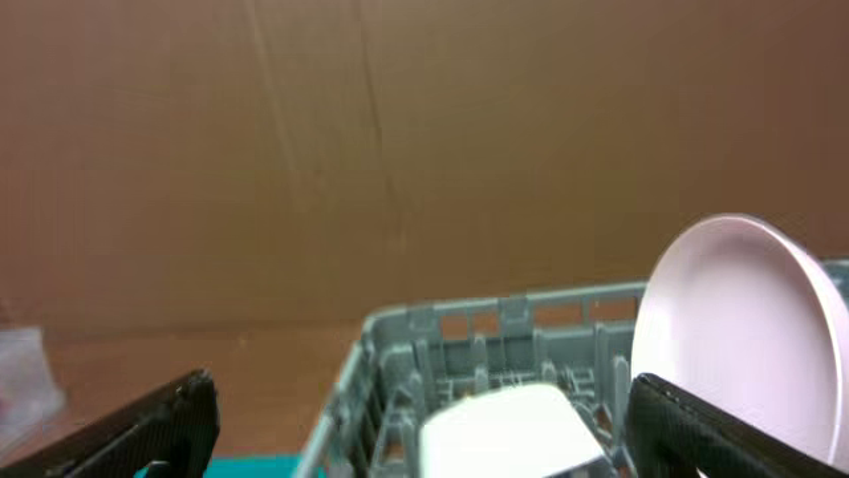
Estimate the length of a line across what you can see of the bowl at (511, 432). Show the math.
Actual size ≈ 10.2 cm
Opposite edges: (421, 430), (590, 430)
Size in pixels = 590 - 421 = 169 px
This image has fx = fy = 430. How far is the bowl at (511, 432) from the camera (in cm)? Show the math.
Distance from the camera = focal length × actual size / size in pixels = 430 × 10.2 / 169 = 26.0 cm
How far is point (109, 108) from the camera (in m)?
0.647
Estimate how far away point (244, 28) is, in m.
0.587
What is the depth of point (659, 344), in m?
0.342
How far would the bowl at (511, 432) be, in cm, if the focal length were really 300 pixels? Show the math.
Distance from the camera = focal length × actual size / size in pixels = 300 × 10.2 / 169 = 18.1 cm
